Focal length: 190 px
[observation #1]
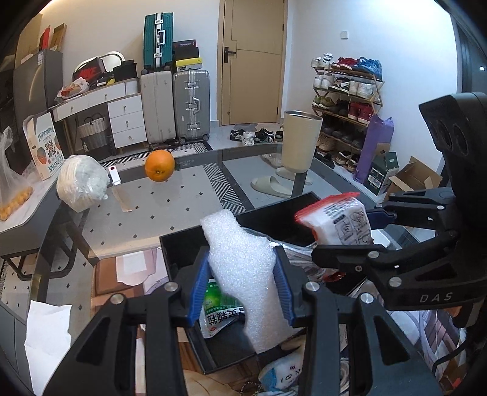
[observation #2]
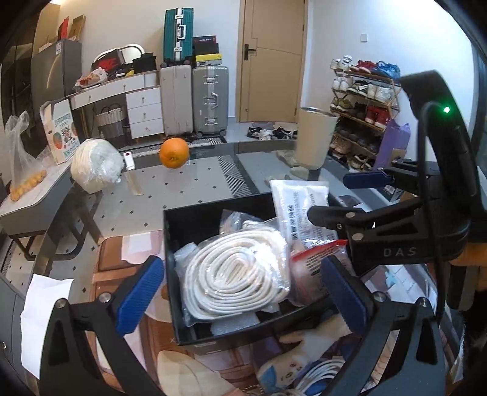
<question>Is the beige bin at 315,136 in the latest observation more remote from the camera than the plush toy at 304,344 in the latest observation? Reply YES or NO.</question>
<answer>YES</answer>
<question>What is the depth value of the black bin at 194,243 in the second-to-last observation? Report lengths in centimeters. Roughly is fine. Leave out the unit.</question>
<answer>17</answer>
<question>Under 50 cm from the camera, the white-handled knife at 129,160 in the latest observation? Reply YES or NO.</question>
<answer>YES</answer>
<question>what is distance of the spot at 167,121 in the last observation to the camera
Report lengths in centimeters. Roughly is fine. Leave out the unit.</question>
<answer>157</answer>
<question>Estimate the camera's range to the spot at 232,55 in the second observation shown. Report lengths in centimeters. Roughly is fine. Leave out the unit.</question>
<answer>167</answer>
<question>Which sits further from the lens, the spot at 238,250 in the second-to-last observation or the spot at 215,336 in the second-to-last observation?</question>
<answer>spot at 215,336 in the second-to-last observation</answer>
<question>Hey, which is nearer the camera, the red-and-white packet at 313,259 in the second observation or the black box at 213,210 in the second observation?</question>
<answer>red-and-white packet</answer>
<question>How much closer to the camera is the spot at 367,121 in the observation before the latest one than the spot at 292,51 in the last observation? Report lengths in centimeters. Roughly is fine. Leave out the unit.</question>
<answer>67</answer>
